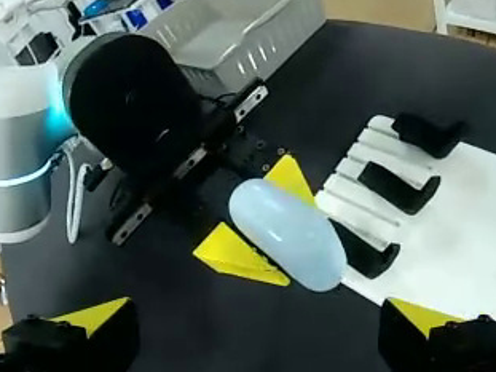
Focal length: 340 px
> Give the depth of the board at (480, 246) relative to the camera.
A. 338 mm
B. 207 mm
B
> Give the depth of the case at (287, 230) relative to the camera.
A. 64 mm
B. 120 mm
B
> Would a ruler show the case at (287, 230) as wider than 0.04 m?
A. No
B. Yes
A
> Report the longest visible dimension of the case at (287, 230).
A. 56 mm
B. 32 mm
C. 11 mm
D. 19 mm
A
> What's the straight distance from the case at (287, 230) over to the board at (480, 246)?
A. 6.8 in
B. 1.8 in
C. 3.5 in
A
